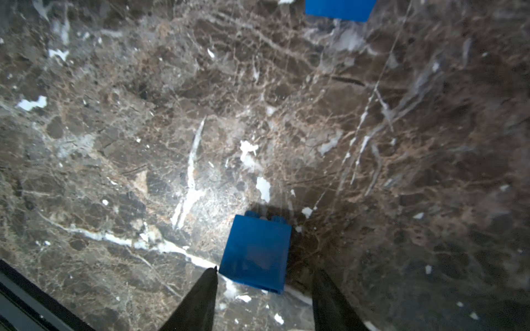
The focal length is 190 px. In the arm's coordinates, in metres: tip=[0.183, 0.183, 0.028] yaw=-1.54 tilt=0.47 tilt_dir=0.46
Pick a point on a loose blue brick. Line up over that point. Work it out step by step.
Loose blue brick: at (255, 254)
Going straight down, the gripper lands at: (263, 276)
Offset right in the picture ~ -0.004 m
Offset up in the picture ~ 0.012 m
Picture right, in the arm's axes = (cos(yaw), sin(yaw)) = (cos(-1.54), sin(-1.54)) = (0.031, -1.000)
Picture up, in the arm's axes = (-sin(yaw), cos(yaw)) = (1.000, 0.031)
Move = offset right * picture right + offset up * picture up = -0.004 * (0.031, -1.000) + 0.012 * (1.000, 0.031) = (0.012, 0.004) m
Goal = tip + move = (0.183, 0.183) + (0.012, 0.004) = (0.195, 0.187) m
Length of the move = sqrt(0.012**2 + 0.004**2) = 0.013 m
Lined up before moving (within 0.02 m)? 0.013 < 0.02, so yes
